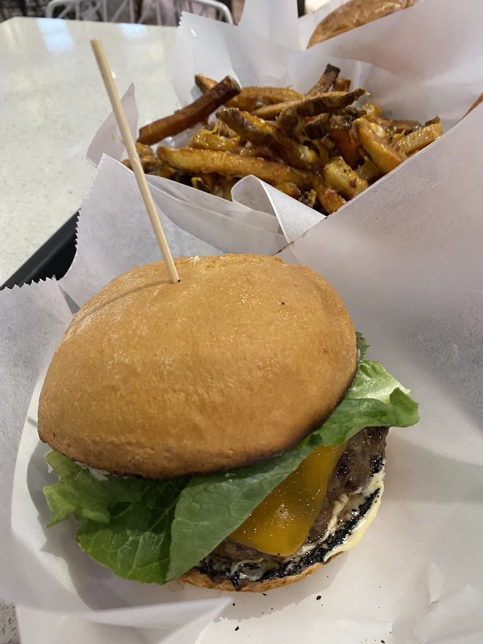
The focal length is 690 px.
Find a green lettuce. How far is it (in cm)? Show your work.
Pixel: (203, 502)
Opposite edges: (80, 543), (409, 399)
Apparent size = sqrt((409 - 80)^2 + (543 - 399)^2) = 359 px
Physical size ≈ 12.1 cm
Depth = focal length * physical size / apparent size = 690 * 12.1 / 359 = 23.3 cm
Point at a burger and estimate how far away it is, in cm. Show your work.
Pixel: (218, 425)
Opposite edges: (38, 425), (416, 419)
Apparent size = sqrt((416 - 38)^2 + (425 - 419)^2) = 378 px
Physical size ≈ 12.8 cm
Depth = focal length * physical size / apparent size = 690 * 12.8 / 378 = 23.4 cm
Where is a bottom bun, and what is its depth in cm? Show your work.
Pixel: (308, 554)
Opposite edges: (194, 585), (379, 504)
Apparent size = sqrt((379 - 194)^2 + (585 - 504)^2) = 202 px
Physical size ≈ 7.4 cm
Depth = focal length * physical size / apparent size = 690 * 7.4 / 202 = 25.3 cm
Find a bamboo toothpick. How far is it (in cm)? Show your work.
Pixel: (133, 158)
Opposite edges: (94, 38), (176, 281)
Apparent size = sqrt((176 - 94)^2 + (281 - 38)^2) = 256 px
Physical size ≈ 8.0 cm
Depth = focal length * physical size / apparent size = 690 * 8.0 / 256 = 21.6 cm
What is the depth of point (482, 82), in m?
0.38
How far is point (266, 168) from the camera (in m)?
0.34
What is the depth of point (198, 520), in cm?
22.0
